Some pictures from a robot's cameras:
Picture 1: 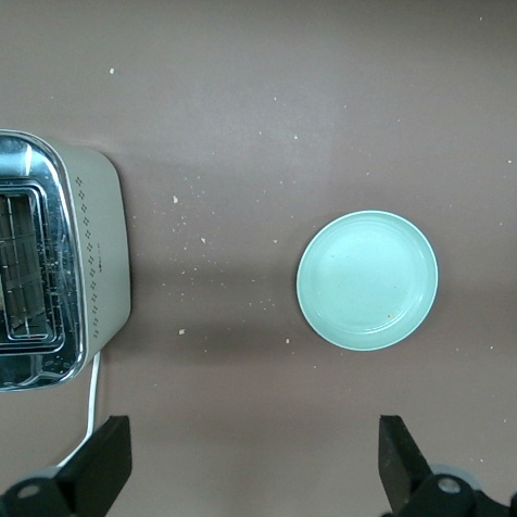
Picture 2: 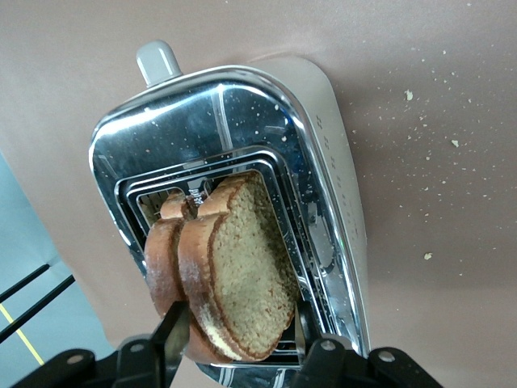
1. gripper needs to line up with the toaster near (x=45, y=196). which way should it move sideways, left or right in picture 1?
Left
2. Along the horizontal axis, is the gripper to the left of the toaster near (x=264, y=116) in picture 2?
Yes
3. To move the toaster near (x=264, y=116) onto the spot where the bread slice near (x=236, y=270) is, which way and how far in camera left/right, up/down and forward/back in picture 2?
Left: 2 cm / down: 8 cm / forward: 2 cm
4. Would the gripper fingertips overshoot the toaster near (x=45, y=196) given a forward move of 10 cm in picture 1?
No
